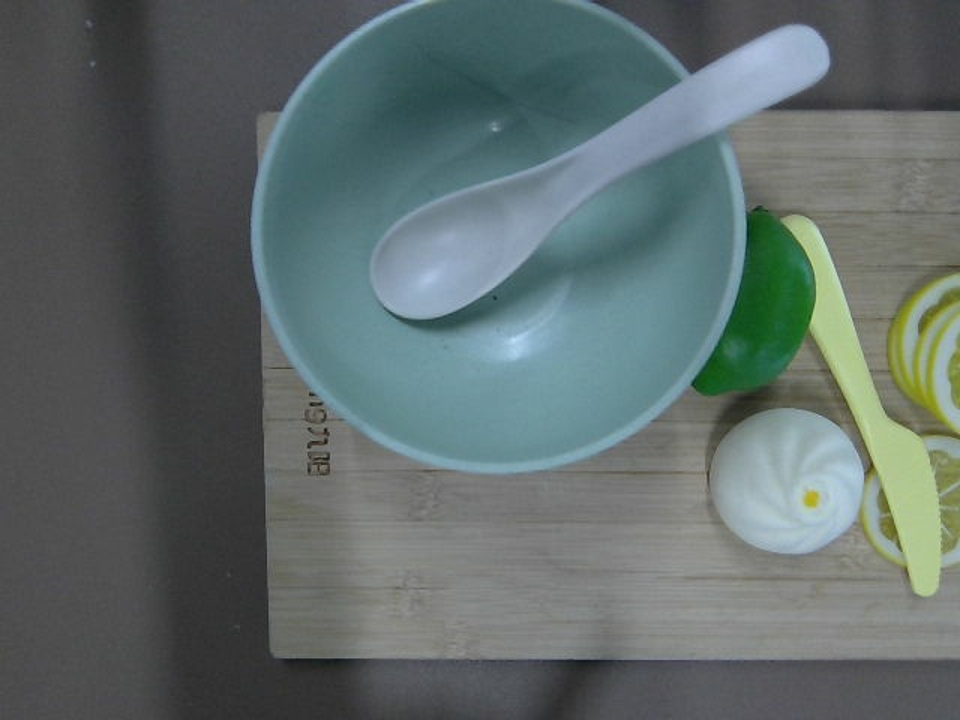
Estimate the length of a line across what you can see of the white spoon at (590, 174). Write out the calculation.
Physical size ≈ 14.8 cm
Edge pixels: (377, 293), (824, 45)
Apparent size = √((824 − 377)² + (293 − 45)²) = 511 px
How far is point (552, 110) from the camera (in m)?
0.229
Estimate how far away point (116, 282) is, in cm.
31.2
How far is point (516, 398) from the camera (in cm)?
22.5
